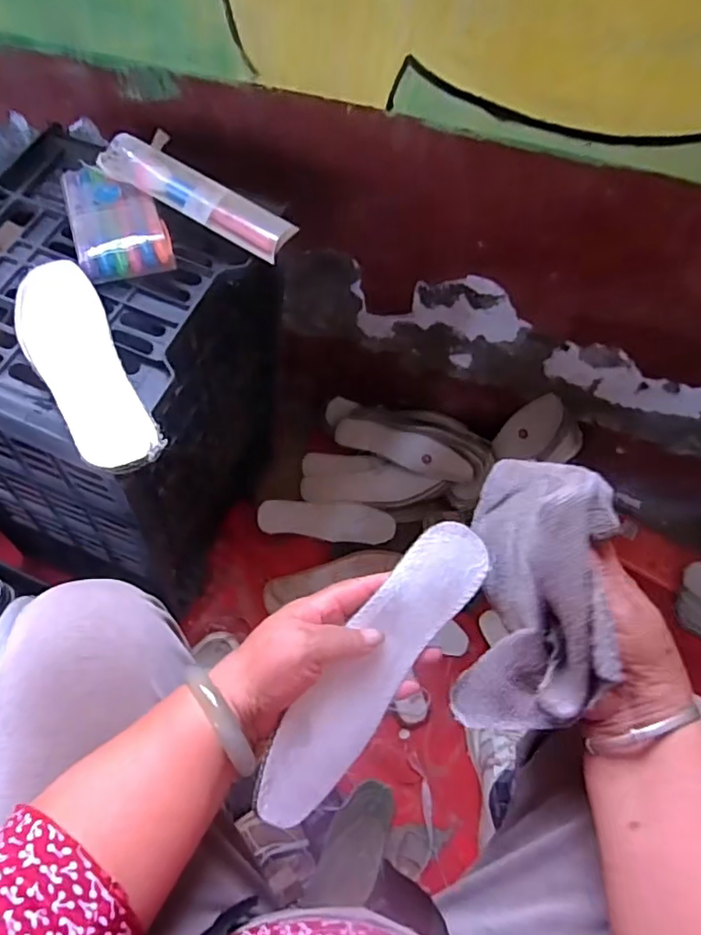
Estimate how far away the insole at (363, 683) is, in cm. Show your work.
Edges: (470, 528), (260, 819)
Actual size ≈ 23.3 cm
Size in pixels = √((470 - 260)² + (819 - 528)²) = 359 px
Focal length ≈ 580 px
Depth = focal length × actual size / size in pixels = 580 × 23.3 / 359 = 37.6 cm
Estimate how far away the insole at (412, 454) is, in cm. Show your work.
Edges: (336, 423), (474, 474)
Actual size ≈ 23.3 cm
Size in pixels = √((474 - 336)² + (474 - 423)²) = 147 px
Depth = focal length × actual size / size in pixels = 580 × 23.3 / 147 = 91.9 cm
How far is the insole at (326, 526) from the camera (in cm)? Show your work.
Edges: (257, 517), (396, 527)
Actual size ≈ 21.9 cm
Size in pixels = √((396 - 257)² + (527 - 517)²) = 139 px
Depth = focal length × actual size / size in pixels = 580 × 21.9 / 139 = 91.4 cm
